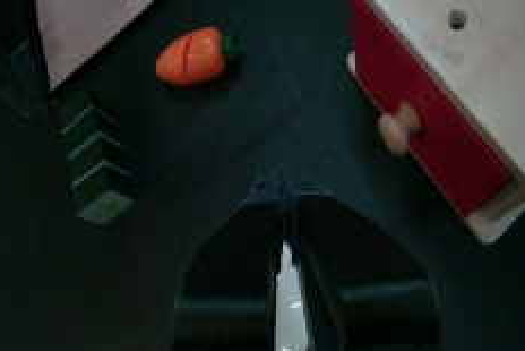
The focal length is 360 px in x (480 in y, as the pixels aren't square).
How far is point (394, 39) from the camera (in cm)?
19.4
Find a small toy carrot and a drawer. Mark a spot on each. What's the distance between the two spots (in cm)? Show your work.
Small toy carrot: pixel (202, 55), depth ≈ 32.2 cm
Drawer: pixel (455, 155), depth ≈ 20.4 cm
Difference across the image ≈ 17.9 cm
Depth difference = 32.2 − 20.4 = 11.8 cm
Straight-line distance = √(difference across the image² + depth difference²) = √(17.9² + 11.8²) = 21.4 cm
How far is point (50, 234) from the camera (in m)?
0.351
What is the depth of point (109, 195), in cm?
31.0
